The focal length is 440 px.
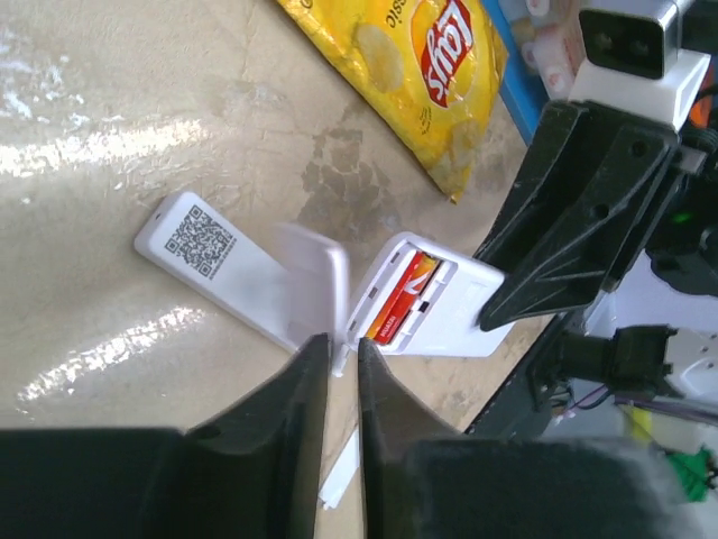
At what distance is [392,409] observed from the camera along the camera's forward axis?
8.6cm

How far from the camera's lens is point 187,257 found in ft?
0.673

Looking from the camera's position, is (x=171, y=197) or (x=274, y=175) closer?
(x=171, y=197)

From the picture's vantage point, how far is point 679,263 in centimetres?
30.3

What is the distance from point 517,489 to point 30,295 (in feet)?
0.687

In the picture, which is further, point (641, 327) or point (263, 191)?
point (641, 327)

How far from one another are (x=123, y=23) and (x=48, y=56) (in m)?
0.038

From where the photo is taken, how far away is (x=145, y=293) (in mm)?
211

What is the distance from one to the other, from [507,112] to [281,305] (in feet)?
1.225

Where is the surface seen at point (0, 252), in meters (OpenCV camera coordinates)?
(-0.144, -0.008, 0.170)

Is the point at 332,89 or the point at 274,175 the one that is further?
the point at 332,89

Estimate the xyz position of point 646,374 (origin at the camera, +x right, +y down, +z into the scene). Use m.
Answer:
(0.324, 0.117, 0.500)

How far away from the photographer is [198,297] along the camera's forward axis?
0.232 metres

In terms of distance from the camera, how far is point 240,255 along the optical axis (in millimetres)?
225

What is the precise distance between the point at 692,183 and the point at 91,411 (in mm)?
382

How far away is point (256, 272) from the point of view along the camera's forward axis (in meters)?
0.233

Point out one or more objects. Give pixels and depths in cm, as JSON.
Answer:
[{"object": "flat white remote control", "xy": [459, 308], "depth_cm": 20.4}, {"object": "bench", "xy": [136, 135], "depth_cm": 20.5}]

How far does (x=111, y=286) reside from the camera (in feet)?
0.657
